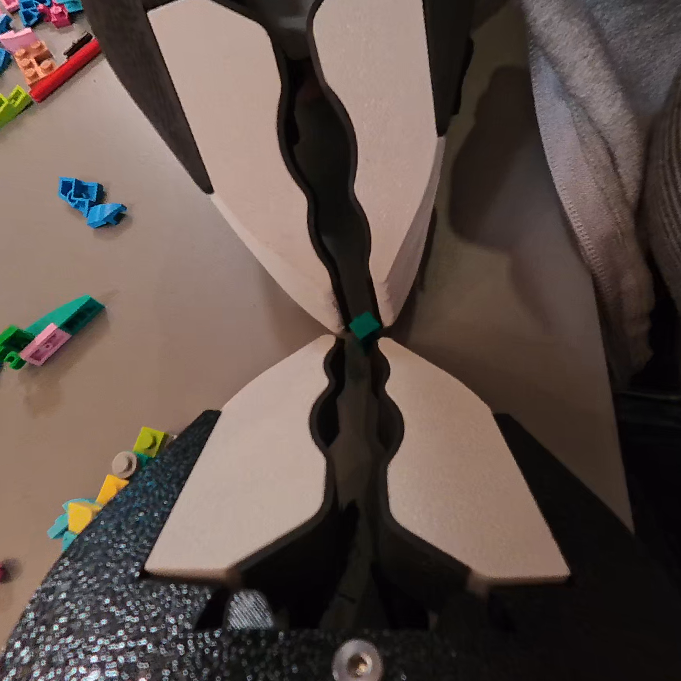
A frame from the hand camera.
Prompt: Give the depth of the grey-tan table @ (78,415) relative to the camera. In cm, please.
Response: ~15.4 cm

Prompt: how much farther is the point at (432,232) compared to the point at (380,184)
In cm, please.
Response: ~4.8 cm

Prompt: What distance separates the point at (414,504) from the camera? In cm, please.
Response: ~7.1 cm

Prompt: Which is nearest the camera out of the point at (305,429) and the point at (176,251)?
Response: The point at (305,429)

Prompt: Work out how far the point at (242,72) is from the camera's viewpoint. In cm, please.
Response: ~10.9 cm

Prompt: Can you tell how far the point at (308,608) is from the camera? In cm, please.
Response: ~12.1 cm

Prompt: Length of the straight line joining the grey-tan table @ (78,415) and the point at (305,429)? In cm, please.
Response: ~10.9 cm

